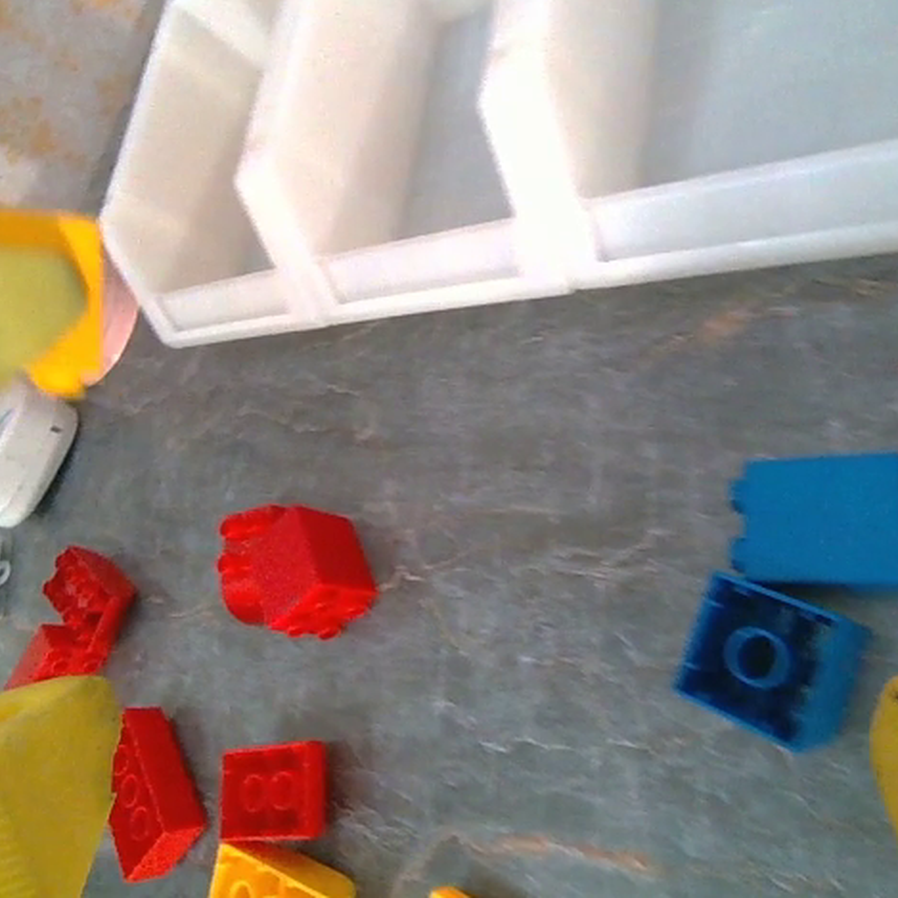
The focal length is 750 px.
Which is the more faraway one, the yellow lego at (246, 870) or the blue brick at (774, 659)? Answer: yellow lego
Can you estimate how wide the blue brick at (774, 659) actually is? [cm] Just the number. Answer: 4.2
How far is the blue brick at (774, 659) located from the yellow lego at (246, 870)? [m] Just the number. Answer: 0.211
